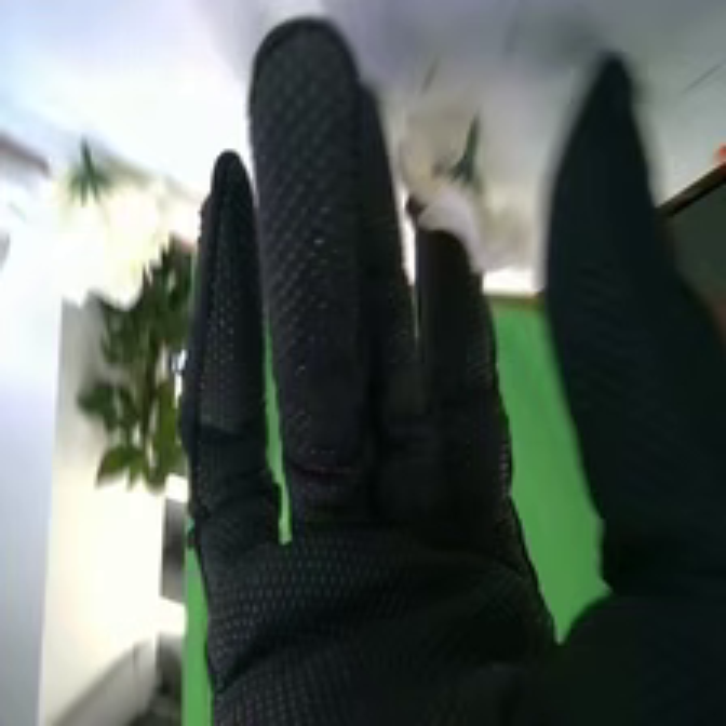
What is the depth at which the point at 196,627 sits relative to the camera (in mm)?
1314

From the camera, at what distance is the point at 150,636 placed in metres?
3.455

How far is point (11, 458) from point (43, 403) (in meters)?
0.302

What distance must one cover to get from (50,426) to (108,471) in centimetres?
39.0

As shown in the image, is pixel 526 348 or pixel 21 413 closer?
pixel 526 348

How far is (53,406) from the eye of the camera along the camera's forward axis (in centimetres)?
247.2

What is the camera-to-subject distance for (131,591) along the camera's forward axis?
124.96 inches

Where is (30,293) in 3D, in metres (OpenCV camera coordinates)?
(-2.288, -0.259, 2.473)

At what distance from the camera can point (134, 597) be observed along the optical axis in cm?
322.5

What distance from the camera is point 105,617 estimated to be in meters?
2.953

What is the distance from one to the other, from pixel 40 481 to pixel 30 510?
130mm

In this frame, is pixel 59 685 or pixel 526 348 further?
pixel 59 685

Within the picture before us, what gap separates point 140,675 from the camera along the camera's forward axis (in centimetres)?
339.4

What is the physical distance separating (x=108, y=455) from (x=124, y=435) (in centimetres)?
12.9

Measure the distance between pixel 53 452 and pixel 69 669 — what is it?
97.6 centimetres

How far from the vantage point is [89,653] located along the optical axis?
2851 millimetres

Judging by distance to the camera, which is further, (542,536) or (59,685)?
(59,685)

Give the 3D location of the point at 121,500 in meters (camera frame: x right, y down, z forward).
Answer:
(-2.014, 0.647, 2.984)

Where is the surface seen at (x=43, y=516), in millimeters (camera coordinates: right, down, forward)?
(-2205, 600, 2478)

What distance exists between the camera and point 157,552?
11.255 ft

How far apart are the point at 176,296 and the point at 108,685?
1.993 meters
